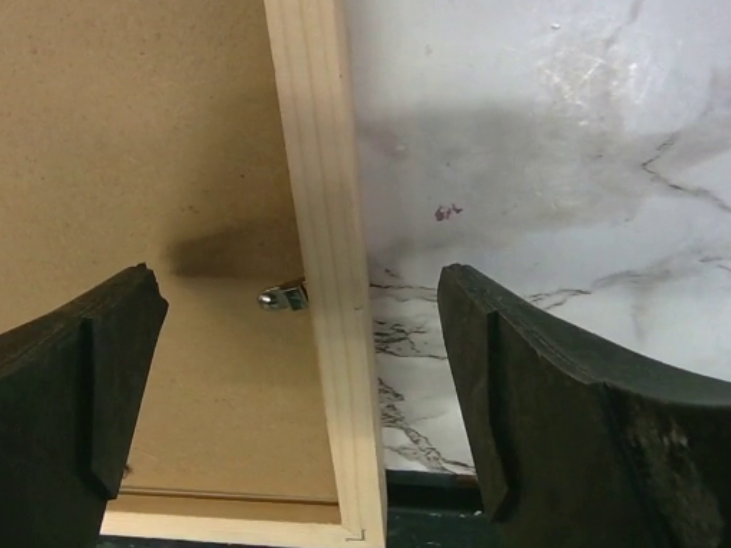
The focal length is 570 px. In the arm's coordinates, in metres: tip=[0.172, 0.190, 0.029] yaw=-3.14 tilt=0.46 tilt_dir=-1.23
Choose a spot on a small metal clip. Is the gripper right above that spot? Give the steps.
Small metal clip: at (291, 296)
Where the gripper would land: (299, 281)
Offset right in the image ≈ -0.003 m
Offset up in the image ≈ -0.009 m
Image right, in the arm's axes = (cos(yaw), sin(yaw)) = (cos(-3.14), sin(-3.14)) = (-1.000, -0.002)
Image up, in the arm's axes = (-sin(yaw), cos(yaw)) = (0.002, -1.000)
Move = offset right * image right + offset up * image up = -0.003 * (-1.000, -0.002) + (-0.009) * (0.002, -1.000) = (0.003, 0.009) m
Goal = tip + move = (0.172, 0.190) + (0.003, 0.009) = (0.175, 0.199) m
Length of the move = sqrt(0.003^2 + 0.009^2) = 0.009 m
Lined up (within 0.02 m)? 0.009 < 0.02, so yes
